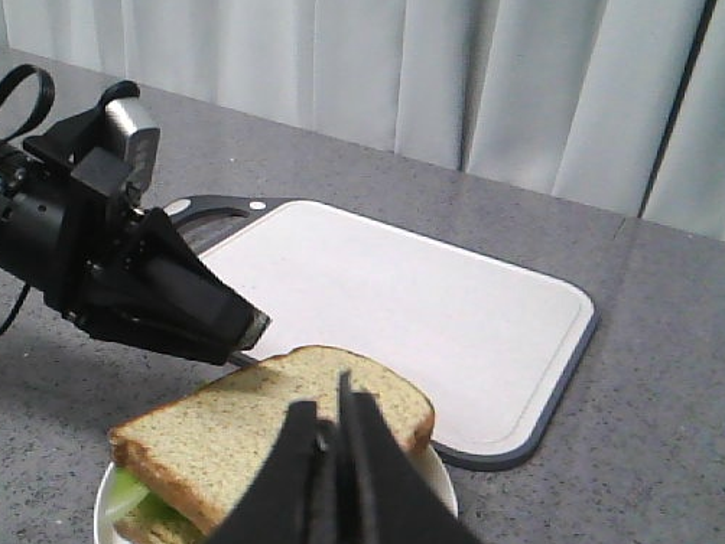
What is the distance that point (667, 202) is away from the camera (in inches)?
28.86

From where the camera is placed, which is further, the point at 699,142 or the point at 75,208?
the point at 699,142

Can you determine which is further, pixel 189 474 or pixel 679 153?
pixel 679 153

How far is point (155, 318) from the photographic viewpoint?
0.329 meters

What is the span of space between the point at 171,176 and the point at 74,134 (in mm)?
410

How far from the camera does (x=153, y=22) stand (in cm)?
93.8

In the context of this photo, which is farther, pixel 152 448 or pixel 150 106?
pixel 150 106

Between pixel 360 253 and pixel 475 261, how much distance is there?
0.101 m

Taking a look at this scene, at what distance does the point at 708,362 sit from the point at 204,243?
0.410 meters

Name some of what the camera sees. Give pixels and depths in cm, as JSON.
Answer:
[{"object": "bread", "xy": [253, 426], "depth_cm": 35.0}]

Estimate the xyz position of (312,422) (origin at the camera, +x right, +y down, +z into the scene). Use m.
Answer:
(-0.007, 0.021, 0.102)

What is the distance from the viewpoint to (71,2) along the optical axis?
991 mm

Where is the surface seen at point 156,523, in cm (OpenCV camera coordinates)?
(-9.9, 12.1, 34.1)

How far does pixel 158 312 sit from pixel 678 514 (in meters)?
0.306

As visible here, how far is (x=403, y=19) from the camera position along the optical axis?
774 millimetres

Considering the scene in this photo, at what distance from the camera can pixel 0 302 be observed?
1.712ft

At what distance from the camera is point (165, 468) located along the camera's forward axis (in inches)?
12.76

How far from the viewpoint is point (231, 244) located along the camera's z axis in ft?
2.015
